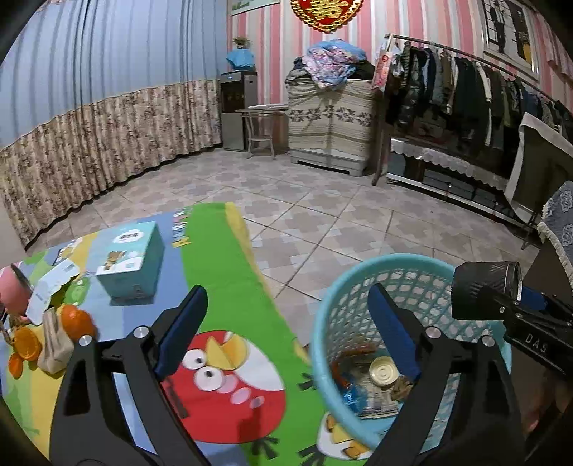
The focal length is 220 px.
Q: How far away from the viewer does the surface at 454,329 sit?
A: 23.1 centimetres
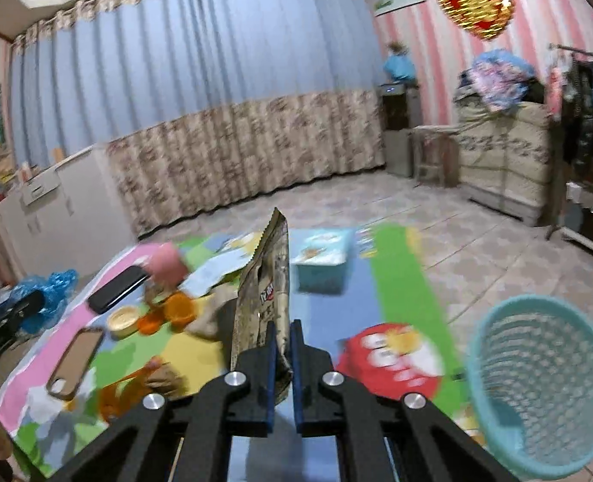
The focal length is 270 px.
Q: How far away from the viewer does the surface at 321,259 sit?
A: 36.9 centimetres
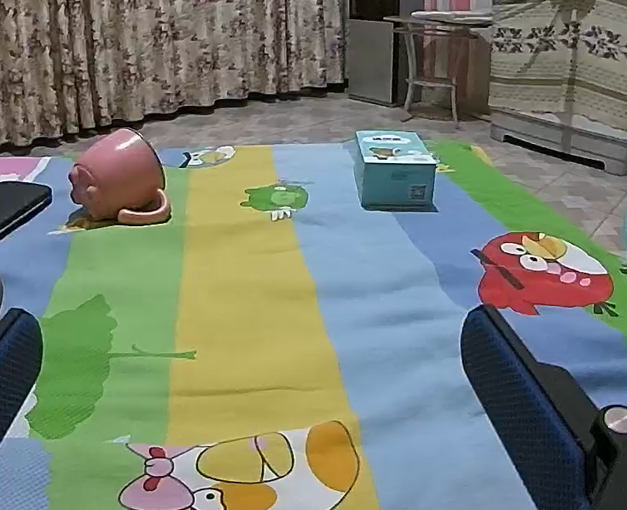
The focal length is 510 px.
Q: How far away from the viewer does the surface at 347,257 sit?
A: 40.6 centimetres
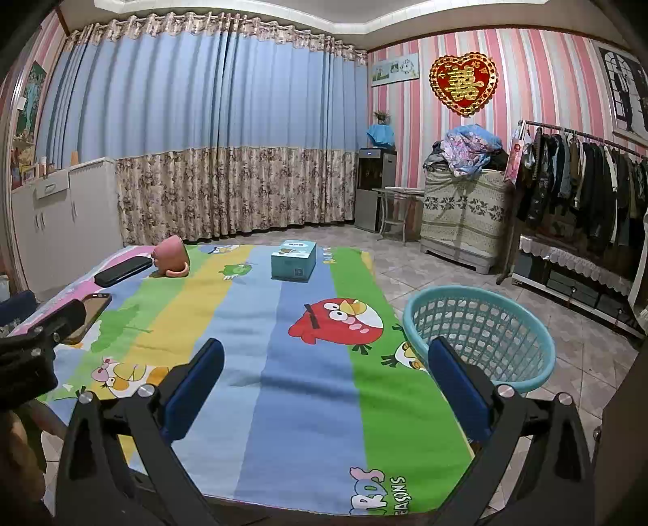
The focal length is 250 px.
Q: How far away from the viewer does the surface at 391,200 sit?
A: 276.9 centimetres
